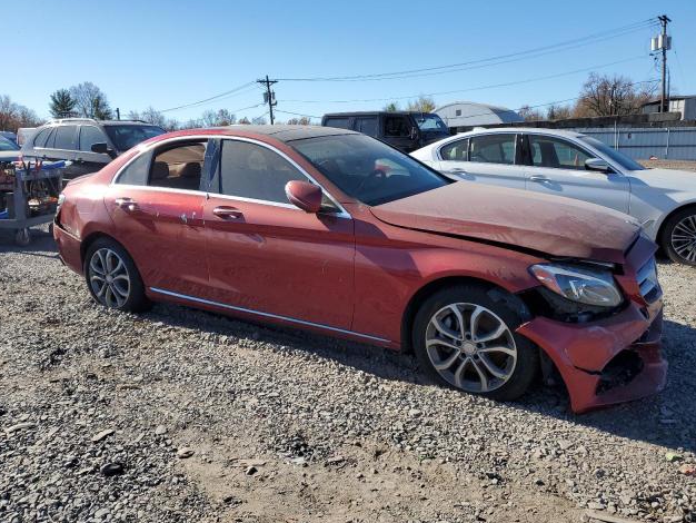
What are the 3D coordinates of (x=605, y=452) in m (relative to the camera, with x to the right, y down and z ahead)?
(1.31, 0.97, 3.08)

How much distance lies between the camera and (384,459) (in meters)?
3.05

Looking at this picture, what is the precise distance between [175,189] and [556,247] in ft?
9.85

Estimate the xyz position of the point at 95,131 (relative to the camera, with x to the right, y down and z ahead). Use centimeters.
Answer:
(-500, -256, 1190)

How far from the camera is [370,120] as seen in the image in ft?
52.1

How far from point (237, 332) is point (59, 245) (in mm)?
2148

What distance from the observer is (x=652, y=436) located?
10.5 feet

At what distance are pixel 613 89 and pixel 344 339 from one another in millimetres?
73064

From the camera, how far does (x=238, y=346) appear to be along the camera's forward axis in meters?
4.58

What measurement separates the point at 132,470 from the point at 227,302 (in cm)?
173

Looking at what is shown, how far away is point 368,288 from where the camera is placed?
382cm

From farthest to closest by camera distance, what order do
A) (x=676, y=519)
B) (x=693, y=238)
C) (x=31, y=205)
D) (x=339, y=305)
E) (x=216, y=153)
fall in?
(x=31, y=205)
(x=693, y=238)
(x=216, y=153)
(x=339, y=305)
(x=676, y=519)

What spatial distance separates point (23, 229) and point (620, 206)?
824cm

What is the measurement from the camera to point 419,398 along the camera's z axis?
366cm

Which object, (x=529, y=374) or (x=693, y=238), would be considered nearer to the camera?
(x=529, y=374)

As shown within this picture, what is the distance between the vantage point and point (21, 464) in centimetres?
306

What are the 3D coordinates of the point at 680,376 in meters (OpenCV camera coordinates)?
(2.14, 0.74, 3.88)

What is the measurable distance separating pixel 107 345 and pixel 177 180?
1413mm

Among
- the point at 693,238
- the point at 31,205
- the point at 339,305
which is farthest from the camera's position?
the point at 31,205

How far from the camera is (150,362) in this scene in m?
4.35

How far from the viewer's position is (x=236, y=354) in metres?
4.43

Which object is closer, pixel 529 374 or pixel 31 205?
pixel 529 374

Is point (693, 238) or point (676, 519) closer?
point (676, 519)
